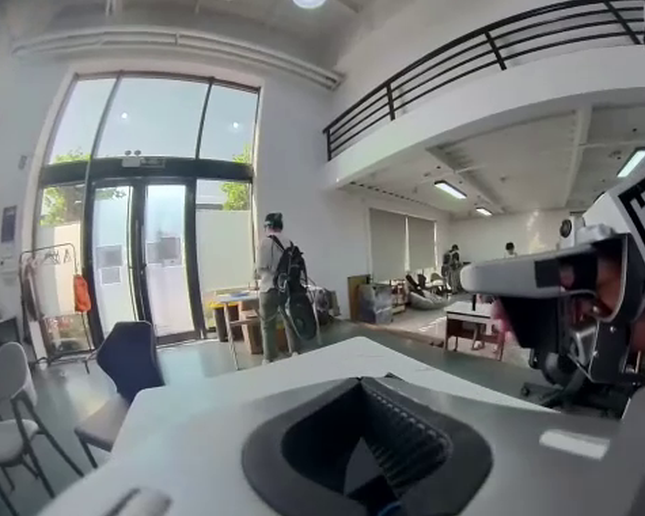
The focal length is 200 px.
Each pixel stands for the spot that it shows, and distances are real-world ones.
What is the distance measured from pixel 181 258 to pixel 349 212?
10.547 feet

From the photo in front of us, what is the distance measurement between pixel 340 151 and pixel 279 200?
1527 mm

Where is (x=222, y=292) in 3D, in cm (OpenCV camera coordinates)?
(-160.9, 52.4, 315.8)

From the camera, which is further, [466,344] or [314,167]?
[314,167]

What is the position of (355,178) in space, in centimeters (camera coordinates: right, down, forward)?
(53.1, -138.3, 341.9)

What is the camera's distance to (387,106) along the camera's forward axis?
9.010 ft

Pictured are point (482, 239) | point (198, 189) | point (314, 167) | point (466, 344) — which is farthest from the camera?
point (482, 239)

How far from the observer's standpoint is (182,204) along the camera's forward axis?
2898mm

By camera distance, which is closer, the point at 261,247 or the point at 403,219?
the point at 261,247

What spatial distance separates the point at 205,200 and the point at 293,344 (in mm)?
2586

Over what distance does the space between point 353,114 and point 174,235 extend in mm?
3626

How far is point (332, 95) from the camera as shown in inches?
156.53

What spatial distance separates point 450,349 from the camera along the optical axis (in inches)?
82.05

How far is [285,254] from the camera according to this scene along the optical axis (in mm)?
1982

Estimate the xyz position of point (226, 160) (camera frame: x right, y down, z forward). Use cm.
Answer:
(-163.3, -161.9, 323.6)

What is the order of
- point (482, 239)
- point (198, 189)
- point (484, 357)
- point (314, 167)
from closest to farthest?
point (484, 357) → point (198, 189) → point (314, 167) → point (482, 239)

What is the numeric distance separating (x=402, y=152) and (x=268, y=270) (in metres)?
2.229

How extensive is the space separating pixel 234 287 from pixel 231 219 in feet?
3.587

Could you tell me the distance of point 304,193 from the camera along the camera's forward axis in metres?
3.788

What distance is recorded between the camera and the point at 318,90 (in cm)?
394.0

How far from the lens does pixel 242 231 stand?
339.0 cm

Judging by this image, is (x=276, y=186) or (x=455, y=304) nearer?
(x=455, y=304)

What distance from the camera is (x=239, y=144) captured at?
11.092ft
